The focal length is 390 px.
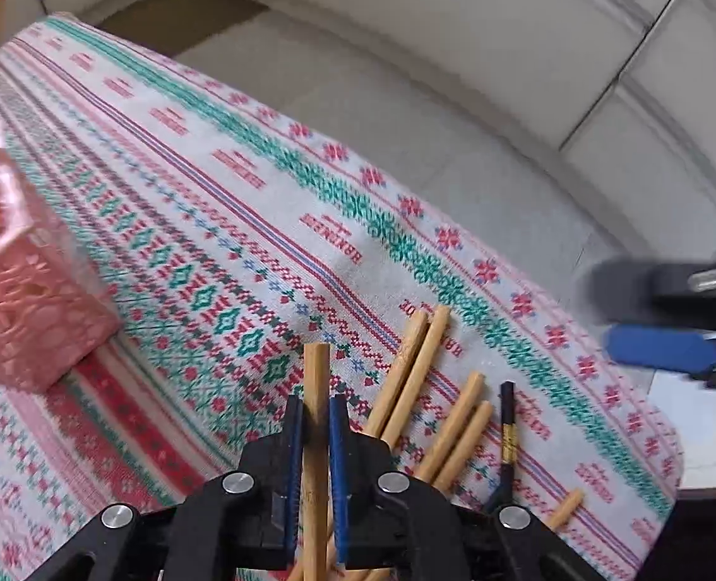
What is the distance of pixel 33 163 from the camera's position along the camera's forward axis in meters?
0.178

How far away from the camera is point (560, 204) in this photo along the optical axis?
0.649m

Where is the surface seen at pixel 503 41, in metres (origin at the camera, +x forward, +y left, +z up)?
(0.504, -0.244, 0.403)

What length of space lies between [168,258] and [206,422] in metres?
0.081

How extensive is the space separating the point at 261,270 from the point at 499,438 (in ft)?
0.452

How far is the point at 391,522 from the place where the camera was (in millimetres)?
66

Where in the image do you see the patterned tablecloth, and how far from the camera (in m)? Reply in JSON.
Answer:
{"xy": [218, 229], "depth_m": 0.182}

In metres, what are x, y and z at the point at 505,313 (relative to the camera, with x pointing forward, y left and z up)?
(0.188, -0.075, -0.011)

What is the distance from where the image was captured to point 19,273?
8.1 cm

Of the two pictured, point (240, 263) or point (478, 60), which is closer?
point (240, 263)

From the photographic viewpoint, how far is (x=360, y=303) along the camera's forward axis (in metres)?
0.177

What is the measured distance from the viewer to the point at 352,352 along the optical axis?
169 millimetres

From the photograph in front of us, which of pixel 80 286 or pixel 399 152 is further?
pixel 399 152

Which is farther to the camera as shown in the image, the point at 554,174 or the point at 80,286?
the point at 554,174

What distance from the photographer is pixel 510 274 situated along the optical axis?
197mm

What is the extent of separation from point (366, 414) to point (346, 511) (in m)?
0.095

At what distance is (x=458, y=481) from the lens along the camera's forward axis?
156 millimetres

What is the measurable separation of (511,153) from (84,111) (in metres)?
0.684

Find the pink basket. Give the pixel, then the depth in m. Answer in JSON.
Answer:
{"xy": [4, 292], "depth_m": 0.079}
